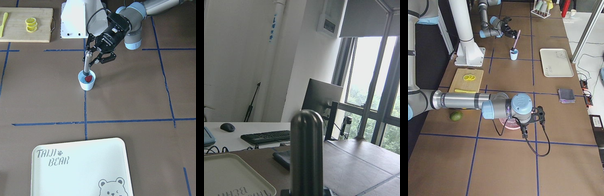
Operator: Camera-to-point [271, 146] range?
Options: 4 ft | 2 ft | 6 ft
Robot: 4 ft
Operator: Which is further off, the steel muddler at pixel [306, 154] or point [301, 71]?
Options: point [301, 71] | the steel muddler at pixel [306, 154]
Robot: point [301, 71]
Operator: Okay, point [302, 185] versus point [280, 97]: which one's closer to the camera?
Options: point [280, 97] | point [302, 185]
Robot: point [302, 185]
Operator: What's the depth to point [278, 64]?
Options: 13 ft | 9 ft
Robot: 9 ft
